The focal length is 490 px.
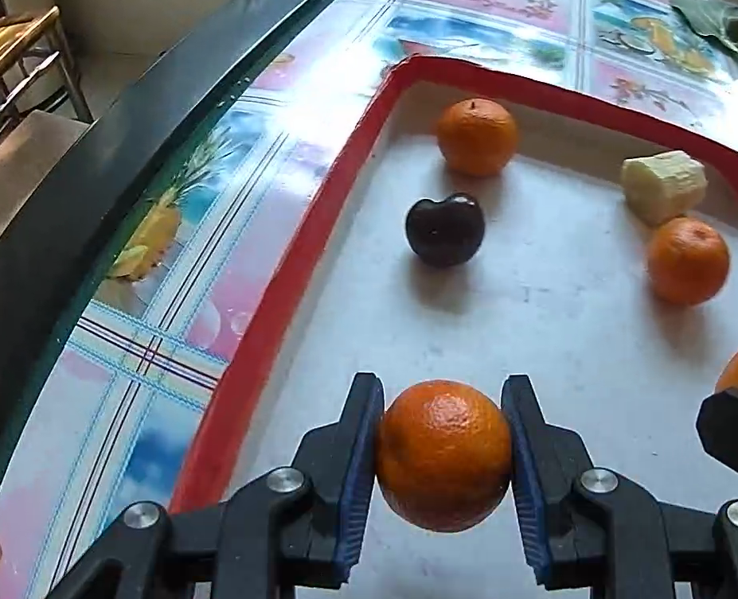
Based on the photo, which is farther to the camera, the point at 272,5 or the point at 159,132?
the point at 272,5

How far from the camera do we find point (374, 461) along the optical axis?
0.101 metres

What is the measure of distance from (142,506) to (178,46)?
29.2 centimetres

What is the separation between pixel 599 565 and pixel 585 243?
0.160 meters

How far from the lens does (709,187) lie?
0.688ft

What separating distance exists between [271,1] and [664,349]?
33.1cm

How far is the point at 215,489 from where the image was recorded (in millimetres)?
134

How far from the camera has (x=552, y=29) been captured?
302mm

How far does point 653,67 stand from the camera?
0.937 feet

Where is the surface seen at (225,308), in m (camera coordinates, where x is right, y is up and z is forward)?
(-0.056, -0.004, 0.185)

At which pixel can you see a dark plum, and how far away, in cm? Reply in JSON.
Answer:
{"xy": [446, 229], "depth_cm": 17.4}

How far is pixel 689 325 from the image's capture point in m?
0.175

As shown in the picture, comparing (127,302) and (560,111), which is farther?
(560,111)

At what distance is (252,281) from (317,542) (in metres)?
0.132

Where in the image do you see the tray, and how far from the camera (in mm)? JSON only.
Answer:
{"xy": [289, 273], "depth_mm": 162}

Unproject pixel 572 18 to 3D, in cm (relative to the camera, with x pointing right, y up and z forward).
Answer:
(15.4, 22.1, 31.5)

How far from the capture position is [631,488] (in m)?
0.071

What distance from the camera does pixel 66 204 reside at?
0.671 ft
